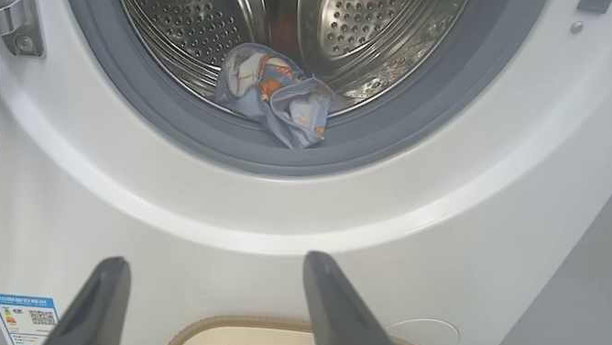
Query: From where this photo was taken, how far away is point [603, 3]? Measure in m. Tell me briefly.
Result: The depth of point [603, 3] is 0.340 m.
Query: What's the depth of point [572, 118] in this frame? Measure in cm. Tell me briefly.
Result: The distance from the camera to point [572, 118] is 38.2 cm.
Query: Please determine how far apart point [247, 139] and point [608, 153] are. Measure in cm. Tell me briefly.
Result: The distance separating point [247, 139] and point [608, 153] is roughly 28.8 cm.
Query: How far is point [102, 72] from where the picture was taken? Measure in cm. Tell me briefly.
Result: Point [102, 72] sits 31.2 cm from the camera.
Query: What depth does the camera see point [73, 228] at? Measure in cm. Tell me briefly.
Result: From where the picture was taken, point [73, 228] is about 37.4 cm away.
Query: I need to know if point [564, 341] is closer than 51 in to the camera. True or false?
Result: True.
